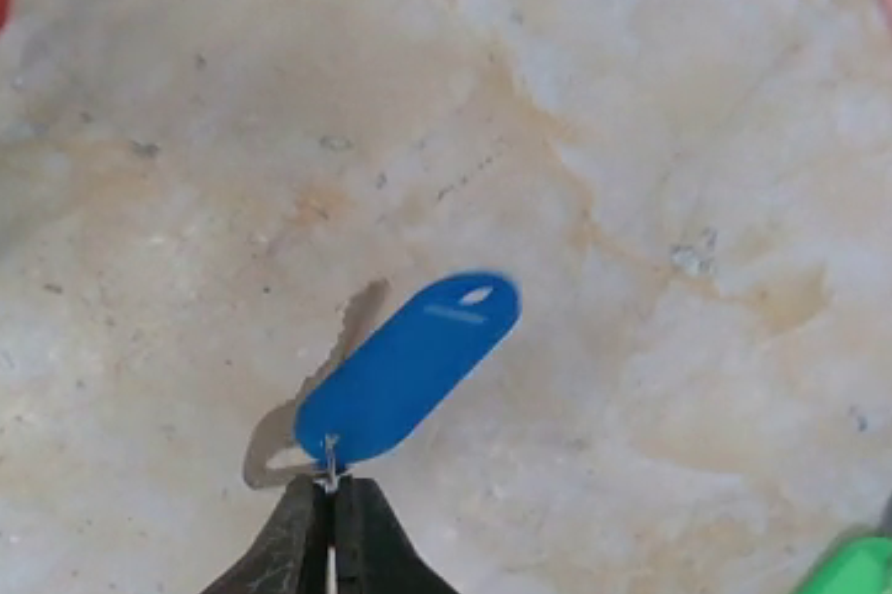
Turning the photo upside down by spinning it 180 degrees, on which side would the green key at (866, 587) appear, right or left?
Answer: left
Looking at a transparency of this image from the side where it reads correctly, is the green key at (866, 587) to the left or right?
Answer: right
